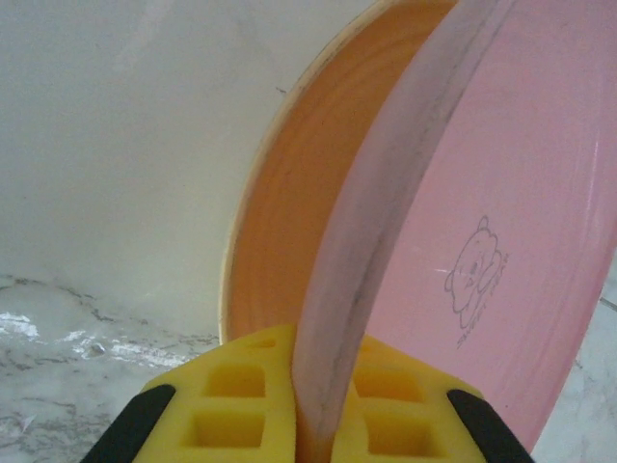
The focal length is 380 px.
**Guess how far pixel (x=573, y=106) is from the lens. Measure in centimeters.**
It's roughly 13.2 centimeters from the lens.

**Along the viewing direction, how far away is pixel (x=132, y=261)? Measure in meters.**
0.108 meters or so.

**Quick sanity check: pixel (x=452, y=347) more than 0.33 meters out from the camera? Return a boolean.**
false

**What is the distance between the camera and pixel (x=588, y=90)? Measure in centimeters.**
About 13.1 centimeters from the camera.

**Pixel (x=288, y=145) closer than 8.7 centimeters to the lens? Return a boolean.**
false

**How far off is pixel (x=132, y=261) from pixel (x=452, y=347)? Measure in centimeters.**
Around 11.6 centimeters.

